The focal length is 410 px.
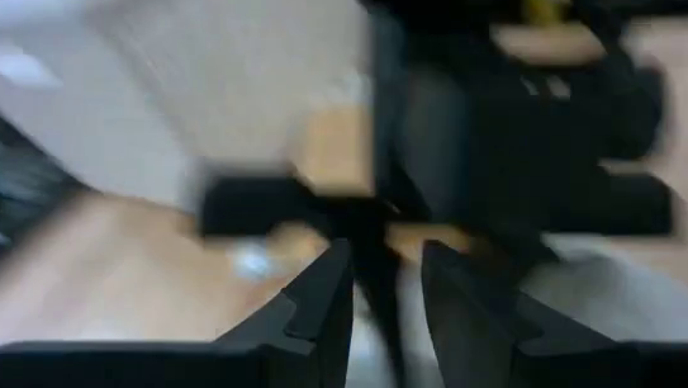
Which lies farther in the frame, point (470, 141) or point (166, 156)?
point (166, 156)

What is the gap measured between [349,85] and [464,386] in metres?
0.406

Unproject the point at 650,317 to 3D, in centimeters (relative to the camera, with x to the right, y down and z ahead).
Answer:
(18.2, 7.3, 23.9)

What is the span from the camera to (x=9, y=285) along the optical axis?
0.410 metres

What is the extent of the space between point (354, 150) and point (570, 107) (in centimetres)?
27.4

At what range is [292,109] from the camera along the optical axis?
44.2 cm

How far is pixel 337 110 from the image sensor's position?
42.1 centimetres

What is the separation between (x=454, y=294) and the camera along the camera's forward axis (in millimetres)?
79

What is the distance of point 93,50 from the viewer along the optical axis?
25.9 cm

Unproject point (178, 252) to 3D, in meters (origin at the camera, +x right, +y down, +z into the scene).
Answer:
(-0.154, 0.054, 0.382)

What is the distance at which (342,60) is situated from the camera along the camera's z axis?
1.713 ft

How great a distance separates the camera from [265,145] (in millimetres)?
414

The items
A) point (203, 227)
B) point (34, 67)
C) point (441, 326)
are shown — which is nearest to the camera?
point (441, 326)

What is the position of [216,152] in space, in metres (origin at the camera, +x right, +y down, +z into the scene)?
(-0.111, -0.036, 0.355)

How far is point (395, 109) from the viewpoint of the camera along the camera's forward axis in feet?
0.500

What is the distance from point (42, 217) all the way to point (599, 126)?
22.31 inches

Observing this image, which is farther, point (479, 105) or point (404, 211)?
point (404, 211)

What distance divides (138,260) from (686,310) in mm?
423

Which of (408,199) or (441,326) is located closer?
(441,326)

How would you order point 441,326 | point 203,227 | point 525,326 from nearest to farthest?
point 525,326, point 441,326, point 203,227

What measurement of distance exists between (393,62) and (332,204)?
0.058 m

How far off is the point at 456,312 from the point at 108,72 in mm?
286

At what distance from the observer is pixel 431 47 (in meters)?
0.155
